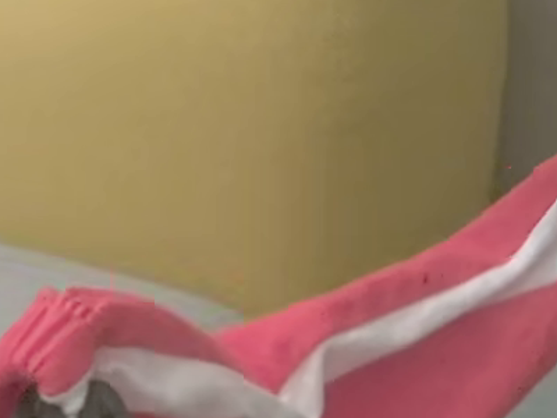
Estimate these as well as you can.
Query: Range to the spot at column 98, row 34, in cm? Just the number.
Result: 70.6
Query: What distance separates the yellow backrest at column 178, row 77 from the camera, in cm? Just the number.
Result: 65.1
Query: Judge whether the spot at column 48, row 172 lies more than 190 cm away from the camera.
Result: no
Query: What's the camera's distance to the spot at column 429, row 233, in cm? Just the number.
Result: 71.0
